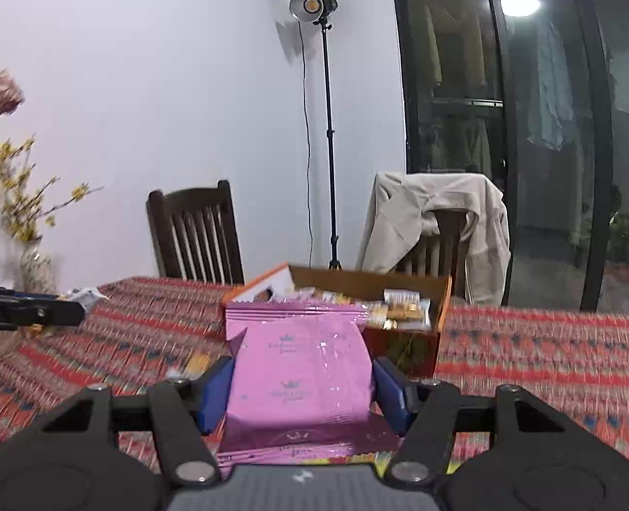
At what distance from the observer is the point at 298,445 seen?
0.106 meters

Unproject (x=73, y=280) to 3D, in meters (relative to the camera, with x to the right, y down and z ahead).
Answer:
(-0.592, 0.052, 0.758)

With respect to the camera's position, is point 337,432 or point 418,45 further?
point 418,45

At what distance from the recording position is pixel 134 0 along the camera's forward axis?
808 millimetres

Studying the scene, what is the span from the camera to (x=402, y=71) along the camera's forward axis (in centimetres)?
176.8

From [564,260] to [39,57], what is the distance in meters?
2.450

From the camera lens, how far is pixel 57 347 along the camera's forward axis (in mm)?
519

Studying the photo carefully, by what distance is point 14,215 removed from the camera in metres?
0.520

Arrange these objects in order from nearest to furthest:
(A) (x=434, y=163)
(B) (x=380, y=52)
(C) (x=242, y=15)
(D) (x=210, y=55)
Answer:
(D) (x=210, y=55), (C) (x=242, y=15), (B) (x=380, y=52), (A) (x=434, y=163)

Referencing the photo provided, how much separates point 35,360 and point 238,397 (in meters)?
0.590

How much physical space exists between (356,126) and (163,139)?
1110mm

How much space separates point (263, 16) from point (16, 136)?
1.349 meters

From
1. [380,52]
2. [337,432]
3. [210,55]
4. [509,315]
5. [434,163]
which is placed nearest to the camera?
[337,432]

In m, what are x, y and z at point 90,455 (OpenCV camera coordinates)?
(-0.041, 0.036, 0.051)

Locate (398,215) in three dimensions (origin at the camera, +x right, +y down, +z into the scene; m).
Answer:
(0.301, -0.147, 1.295)

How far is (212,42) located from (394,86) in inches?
39.57

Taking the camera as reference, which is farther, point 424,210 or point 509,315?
point 424,210

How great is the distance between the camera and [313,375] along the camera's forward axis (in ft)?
0.390

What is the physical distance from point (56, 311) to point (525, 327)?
26.25 inches

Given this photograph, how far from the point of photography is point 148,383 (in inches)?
17.27

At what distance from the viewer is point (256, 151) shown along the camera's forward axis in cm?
152.4

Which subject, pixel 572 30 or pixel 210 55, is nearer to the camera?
pixel 210 55

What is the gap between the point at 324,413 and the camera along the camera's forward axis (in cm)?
10.5
